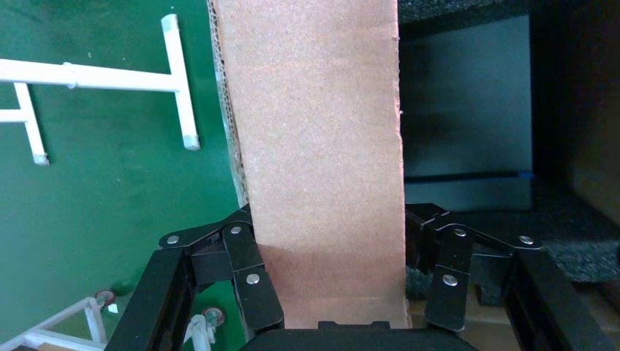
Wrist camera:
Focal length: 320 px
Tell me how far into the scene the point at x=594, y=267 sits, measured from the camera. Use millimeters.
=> 282 millimeters
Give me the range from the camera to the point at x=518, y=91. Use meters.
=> 0.356 meters
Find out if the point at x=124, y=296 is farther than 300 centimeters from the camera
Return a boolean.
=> false
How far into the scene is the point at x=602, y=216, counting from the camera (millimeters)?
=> 311 millimeters
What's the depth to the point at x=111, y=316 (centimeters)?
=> 167.4 centimeters
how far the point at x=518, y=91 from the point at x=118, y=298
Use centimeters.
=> 203.6 centimeters
